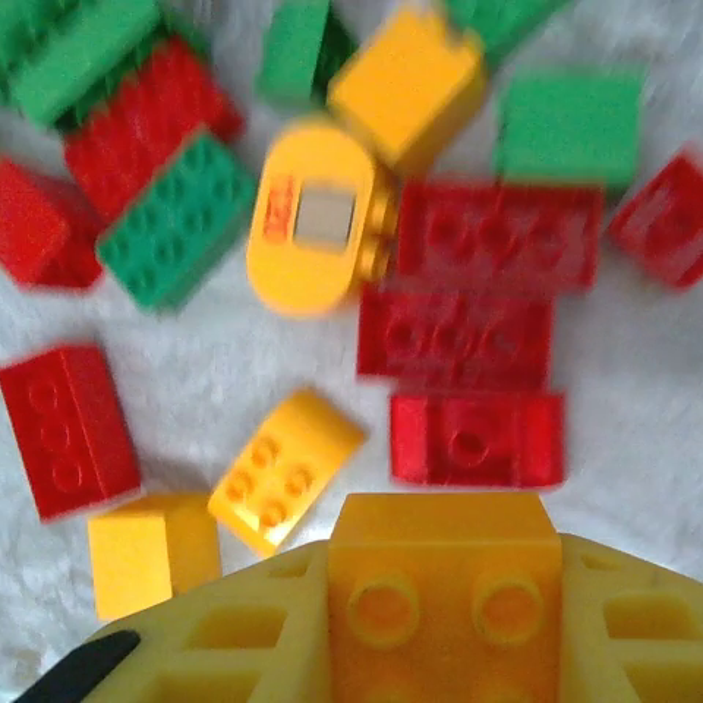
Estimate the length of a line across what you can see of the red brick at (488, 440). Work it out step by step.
Real size ≈ 5.8 cm
Endpoints: (390, 440), (563, 440)
Size in the image = 563 - 390 = 173 px
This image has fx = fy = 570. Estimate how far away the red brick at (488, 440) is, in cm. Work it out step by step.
Depth = focal length * real size / size in the image = 570 * 5.8 / 173 = 19.1 cm
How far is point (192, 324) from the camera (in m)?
0.229
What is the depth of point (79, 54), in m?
0.198
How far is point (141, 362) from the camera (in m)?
0.234
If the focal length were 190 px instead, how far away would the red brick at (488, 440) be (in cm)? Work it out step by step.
Depth = focal length * real size / size in the image = 190 * 5.8 / 173 = 6.4 cm
